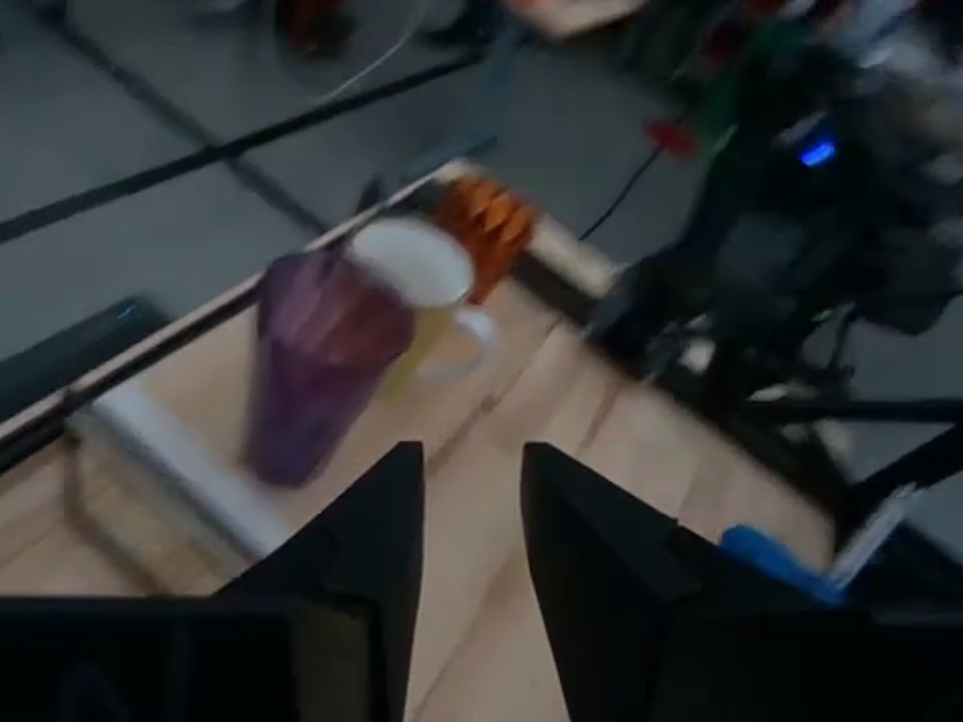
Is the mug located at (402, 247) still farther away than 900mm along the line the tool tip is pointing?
no

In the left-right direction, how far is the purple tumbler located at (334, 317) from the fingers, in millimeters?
left by 60mm

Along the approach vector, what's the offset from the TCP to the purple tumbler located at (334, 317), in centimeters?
25.4cm

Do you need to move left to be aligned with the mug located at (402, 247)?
yes

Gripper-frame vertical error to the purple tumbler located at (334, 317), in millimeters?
down by 43mm

